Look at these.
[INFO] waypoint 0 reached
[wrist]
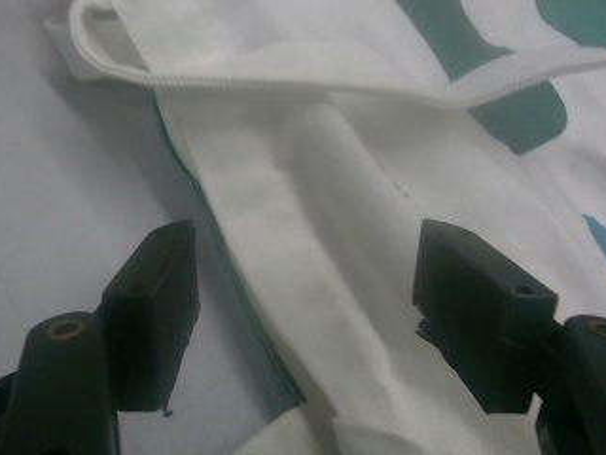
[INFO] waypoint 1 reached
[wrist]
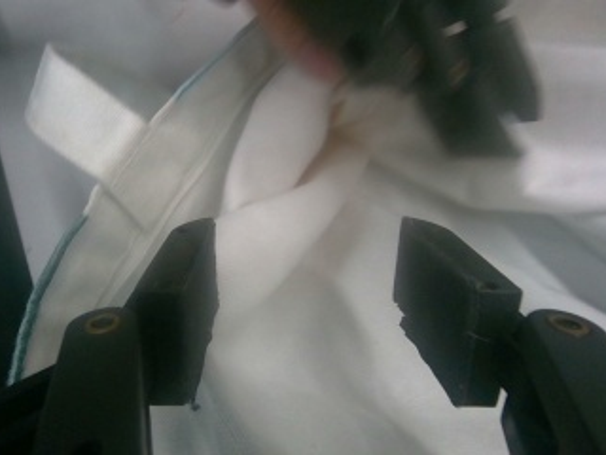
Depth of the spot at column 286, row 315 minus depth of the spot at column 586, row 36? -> Around -6.5 centimetres.
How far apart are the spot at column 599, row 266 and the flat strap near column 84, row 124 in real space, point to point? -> Around 20.5 centimetres.
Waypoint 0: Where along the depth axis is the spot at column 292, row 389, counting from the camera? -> Around 13.4 centimetres.
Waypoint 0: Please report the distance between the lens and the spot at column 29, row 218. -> Around 15.5 centimetres.
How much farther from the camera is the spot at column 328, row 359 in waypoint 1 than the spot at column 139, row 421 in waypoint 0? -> 3.5 centimetres.
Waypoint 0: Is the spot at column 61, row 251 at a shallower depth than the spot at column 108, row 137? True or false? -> True.
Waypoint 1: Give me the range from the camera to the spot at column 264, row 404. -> Around 15.8 centimetres.
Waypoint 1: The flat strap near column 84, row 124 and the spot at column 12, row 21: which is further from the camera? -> The spot at column 12, row 21.
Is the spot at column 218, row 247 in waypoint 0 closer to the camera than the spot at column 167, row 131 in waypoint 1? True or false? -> False.
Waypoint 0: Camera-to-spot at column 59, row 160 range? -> Around 17.0 centimetres.
